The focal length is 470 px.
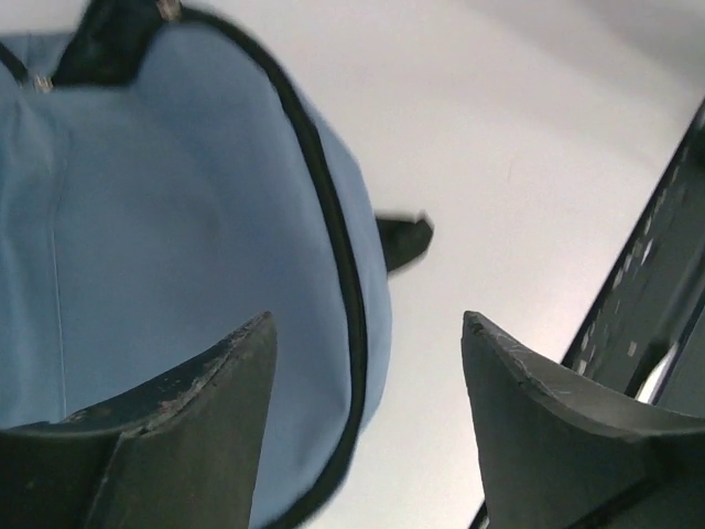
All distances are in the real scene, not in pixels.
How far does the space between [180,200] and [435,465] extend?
23.2cm

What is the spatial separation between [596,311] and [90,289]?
32.5cm

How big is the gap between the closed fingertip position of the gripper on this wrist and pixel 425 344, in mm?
177

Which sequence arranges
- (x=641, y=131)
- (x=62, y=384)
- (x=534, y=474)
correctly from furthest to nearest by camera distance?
(x=641, y=131), (x=62, y=384), (x=534, y=474)

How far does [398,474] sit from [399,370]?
65 mm

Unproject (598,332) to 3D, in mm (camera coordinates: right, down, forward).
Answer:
(170, 47, 317)

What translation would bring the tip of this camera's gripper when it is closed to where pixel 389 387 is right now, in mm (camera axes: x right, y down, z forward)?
(19, 63, 162)

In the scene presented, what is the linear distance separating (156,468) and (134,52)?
30.0 centimetres

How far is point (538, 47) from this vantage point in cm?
36.6

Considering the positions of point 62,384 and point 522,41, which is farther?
point 522,41

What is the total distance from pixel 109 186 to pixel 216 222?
0.070 metres

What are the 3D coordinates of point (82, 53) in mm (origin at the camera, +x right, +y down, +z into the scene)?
(-172, -134, 307)

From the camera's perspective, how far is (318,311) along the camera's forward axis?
26.1 cm

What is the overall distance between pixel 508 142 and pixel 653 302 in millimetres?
154

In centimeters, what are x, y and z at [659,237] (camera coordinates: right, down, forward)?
(22.3, -2.0, 33.2)

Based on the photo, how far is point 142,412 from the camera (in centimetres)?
7.5

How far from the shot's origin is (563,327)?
31.9cm

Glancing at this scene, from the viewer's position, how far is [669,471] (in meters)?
0.047

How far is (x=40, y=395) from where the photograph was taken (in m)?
0.262

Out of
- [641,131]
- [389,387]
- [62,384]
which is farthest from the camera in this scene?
[641,131]

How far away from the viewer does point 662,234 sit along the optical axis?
0.332 metres

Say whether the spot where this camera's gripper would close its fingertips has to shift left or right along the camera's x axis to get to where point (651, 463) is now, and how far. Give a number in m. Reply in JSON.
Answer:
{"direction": "right", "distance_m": 0.026}

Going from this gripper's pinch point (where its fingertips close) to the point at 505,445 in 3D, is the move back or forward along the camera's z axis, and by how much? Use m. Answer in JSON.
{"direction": "back", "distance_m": 0.051}

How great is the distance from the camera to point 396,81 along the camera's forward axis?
1.178ft

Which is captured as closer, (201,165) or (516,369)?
(516,369)

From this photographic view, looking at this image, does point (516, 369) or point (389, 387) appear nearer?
point (516, 369)

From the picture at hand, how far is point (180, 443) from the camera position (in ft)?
0.247
